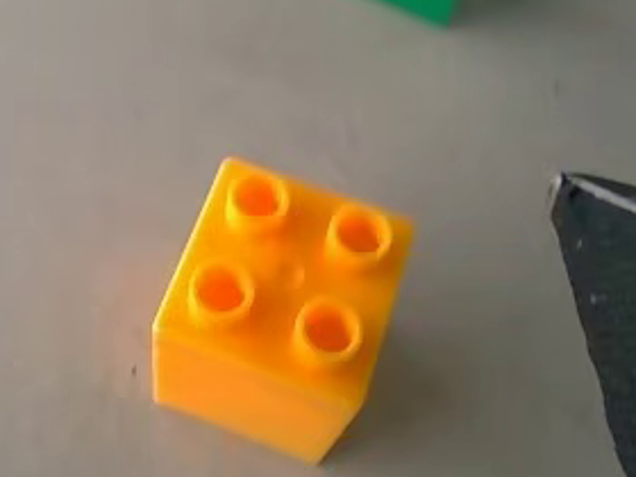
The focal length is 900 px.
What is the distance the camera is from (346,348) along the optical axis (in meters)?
0.129

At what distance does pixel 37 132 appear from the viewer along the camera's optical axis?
18.0cm

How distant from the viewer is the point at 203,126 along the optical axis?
0.612 ft

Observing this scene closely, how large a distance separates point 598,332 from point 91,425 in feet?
0.295

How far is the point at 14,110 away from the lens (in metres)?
0.182

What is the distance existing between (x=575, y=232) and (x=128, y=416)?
0.086m

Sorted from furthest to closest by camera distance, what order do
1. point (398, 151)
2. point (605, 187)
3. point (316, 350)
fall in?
point (398, 151) → point (316, 350) → point (605, 187)

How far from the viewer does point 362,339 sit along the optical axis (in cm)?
13.4

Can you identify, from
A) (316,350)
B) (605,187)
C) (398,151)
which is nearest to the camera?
(605,187)

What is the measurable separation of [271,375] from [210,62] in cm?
8.8

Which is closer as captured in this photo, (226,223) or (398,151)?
(226,223)

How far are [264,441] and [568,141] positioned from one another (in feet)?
0.298

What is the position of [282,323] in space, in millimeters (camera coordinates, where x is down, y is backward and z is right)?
(12, -134, -5)

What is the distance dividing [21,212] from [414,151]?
0.081m

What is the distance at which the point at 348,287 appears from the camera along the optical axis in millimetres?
137

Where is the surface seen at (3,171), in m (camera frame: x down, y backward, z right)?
(-0.013, -0.175, -0.064)

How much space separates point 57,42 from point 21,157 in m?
0.031

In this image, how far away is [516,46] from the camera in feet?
0.681

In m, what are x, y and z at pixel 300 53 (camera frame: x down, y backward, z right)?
(-0.041, -0.199, -0.004)

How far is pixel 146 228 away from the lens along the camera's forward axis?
6.84 inches

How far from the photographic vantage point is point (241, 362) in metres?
0.131
